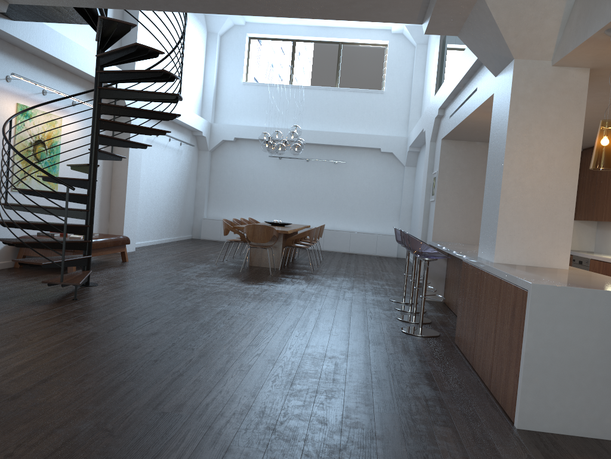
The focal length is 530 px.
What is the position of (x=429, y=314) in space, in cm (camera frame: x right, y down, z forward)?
(154, 105, 655)

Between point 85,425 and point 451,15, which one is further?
point 451,15

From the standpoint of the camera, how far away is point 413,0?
14.6ft

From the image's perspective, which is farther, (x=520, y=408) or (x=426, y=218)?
(x=426, y=218)

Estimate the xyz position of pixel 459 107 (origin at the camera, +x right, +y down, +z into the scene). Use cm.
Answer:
(217, -172, 748)

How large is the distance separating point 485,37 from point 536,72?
20.5 inches

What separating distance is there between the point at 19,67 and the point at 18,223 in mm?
2531

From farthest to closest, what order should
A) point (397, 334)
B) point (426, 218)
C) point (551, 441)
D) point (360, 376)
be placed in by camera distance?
1. point (426, 218)
2. point (397, 334)
3. point (360, 376)
4. point (551, 441)

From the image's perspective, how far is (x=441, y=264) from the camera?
7580mm

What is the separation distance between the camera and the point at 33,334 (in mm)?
4178

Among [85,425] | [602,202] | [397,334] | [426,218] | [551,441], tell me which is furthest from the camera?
[426,218]

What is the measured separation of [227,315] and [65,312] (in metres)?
1.54

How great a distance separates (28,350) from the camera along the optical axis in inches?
149

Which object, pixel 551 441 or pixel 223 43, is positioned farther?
pixel 223 43

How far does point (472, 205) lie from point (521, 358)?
5995 millimetres

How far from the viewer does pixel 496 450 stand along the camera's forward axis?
279cm

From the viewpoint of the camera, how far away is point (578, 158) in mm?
4319

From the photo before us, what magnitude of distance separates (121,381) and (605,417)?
9.54ft

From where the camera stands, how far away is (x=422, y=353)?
4632 mm

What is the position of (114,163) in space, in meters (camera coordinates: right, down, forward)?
(-3.65, -1.26, 10.13)

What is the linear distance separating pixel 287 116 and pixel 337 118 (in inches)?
57.0

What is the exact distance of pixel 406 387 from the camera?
368cm

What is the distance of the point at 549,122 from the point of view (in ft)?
14.2
